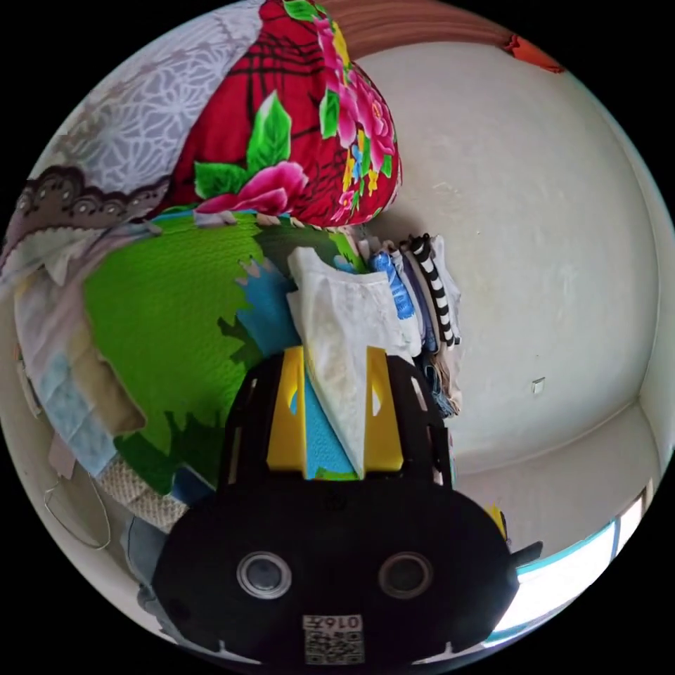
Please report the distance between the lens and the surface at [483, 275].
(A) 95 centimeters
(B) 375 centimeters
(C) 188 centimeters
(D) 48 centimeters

(A) 95 centimeters

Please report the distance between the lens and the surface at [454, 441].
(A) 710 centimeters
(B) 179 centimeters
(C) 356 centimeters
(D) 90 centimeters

(B) 179 centimeters

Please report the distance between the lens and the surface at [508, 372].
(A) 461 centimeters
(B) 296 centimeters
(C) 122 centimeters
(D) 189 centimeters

(C) 122 centimeters

